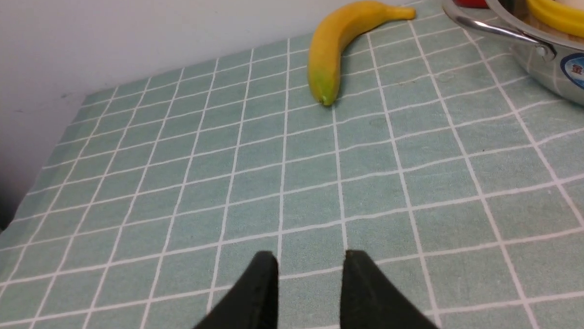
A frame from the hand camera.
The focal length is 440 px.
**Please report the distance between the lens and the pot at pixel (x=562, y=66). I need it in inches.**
11.5 inches

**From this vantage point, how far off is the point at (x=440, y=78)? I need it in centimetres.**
39.7 centimetres

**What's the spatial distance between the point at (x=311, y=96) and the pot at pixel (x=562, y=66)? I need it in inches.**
8.6 inches

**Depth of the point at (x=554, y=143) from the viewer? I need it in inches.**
12.0 inches

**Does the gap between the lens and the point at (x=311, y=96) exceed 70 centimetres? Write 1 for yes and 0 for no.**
0

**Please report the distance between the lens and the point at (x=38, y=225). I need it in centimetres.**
41.4 centimetres

